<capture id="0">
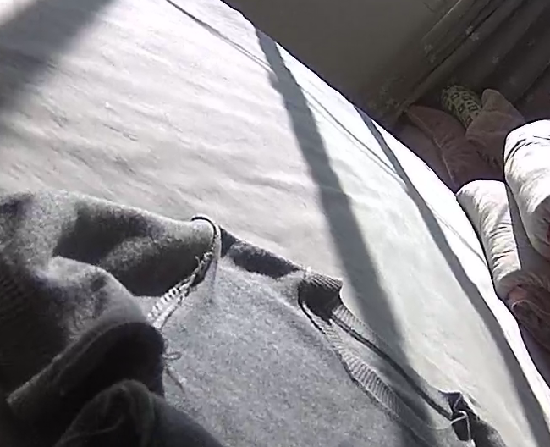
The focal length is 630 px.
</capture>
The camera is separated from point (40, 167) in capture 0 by 313mm.
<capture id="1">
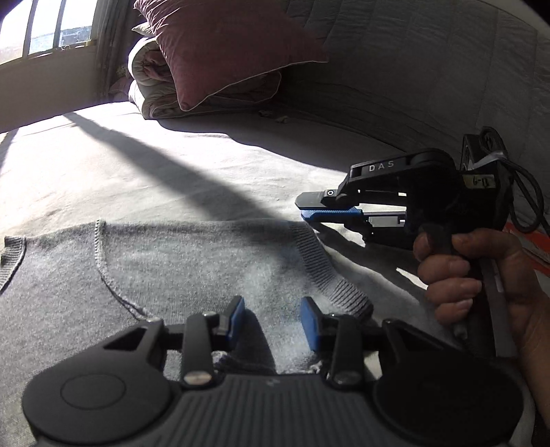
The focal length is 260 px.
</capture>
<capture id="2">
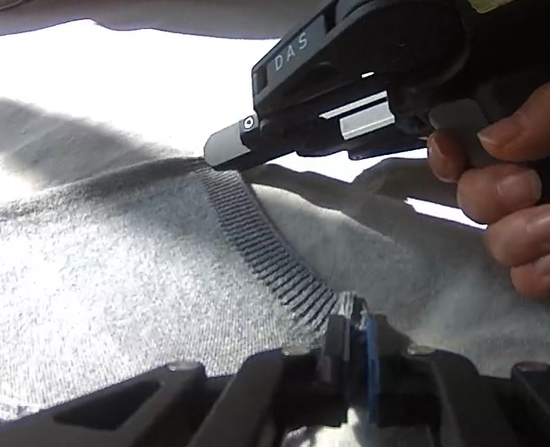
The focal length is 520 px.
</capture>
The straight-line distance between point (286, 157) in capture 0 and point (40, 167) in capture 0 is 390mm.
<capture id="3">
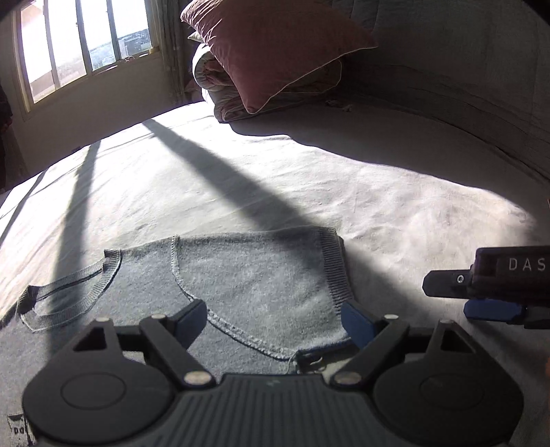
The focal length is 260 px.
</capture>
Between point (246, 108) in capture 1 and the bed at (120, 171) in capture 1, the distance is 556mm.
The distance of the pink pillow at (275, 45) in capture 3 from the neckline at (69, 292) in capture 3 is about 665mm.
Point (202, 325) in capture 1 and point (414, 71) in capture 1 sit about 759mm from each other.
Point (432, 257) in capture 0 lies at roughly 846mm from the camera.
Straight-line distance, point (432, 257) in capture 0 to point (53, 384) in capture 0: 724mm.
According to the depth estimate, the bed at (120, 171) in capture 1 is 289mm from the camera.
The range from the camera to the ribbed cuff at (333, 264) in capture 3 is 242mm.
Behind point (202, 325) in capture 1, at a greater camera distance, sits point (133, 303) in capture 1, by 46mm.
